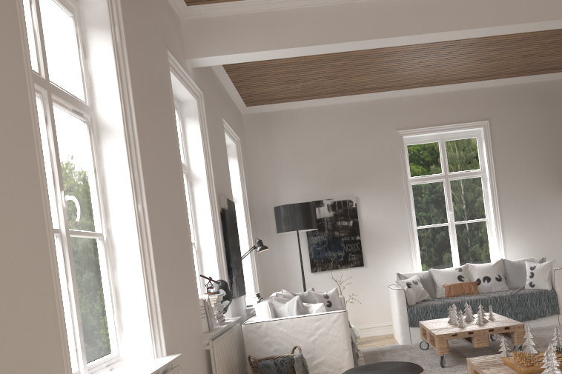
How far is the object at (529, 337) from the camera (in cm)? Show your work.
Endpoints: (526, 323), (535, 354)
True size ≈ 20.7 cm
Size in pixels = √((535 - 526)² + (354 - 323)²) = 32 px
Focal length ≈ 660 px
Distance = focal length · true size / size in pixels = 660 · 20.7 / 32 = 426.9 cm
